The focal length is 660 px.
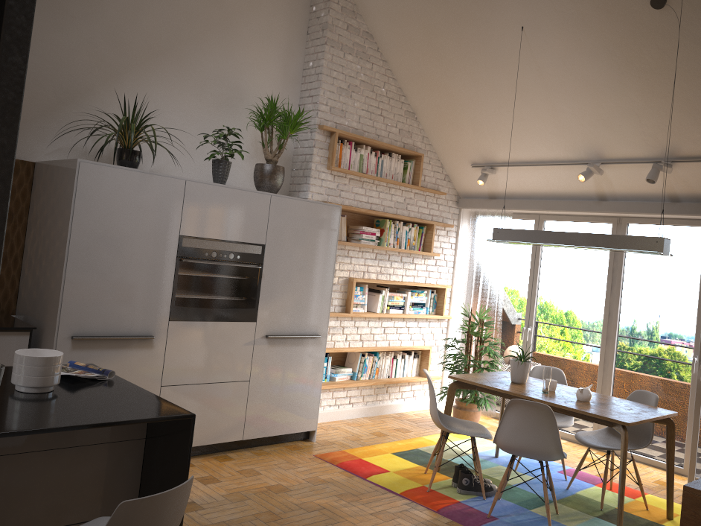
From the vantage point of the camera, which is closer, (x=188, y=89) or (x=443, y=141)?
(x=188, y=89)

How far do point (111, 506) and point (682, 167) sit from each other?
197 inches

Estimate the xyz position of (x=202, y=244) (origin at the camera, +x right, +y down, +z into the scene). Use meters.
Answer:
(-1.06, -0.14, 4.71)

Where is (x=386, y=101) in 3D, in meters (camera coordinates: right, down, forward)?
(0.36, -1.62, 6.57)

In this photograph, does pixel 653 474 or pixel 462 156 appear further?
pixel 462 156

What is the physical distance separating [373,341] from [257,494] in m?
2.63

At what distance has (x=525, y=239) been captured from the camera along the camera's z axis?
5129 mm

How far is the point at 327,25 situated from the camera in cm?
596

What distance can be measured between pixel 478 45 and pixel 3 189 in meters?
5.91

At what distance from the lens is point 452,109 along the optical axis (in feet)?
21.4

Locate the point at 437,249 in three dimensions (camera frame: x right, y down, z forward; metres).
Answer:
(0.96, -0.15, 7.31)

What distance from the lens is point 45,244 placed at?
4.33 meters

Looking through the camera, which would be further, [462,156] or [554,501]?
[462,156]

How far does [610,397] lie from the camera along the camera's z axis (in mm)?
4982

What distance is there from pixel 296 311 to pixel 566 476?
98.5 inches

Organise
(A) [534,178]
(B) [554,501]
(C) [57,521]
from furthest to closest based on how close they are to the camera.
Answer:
(A) [534,178] > (B) [554,501] > (C) [57,521]

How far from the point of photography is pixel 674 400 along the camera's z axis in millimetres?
5992

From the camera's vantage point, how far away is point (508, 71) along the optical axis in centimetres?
576

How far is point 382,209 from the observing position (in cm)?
665

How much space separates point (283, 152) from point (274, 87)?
0.60 metres

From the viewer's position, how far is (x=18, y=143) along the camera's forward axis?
178 inches

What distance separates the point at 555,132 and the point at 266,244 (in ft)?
9.47

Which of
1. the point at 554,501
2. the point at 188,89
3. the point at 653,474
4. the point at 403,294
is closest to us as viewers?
the point at 554,501
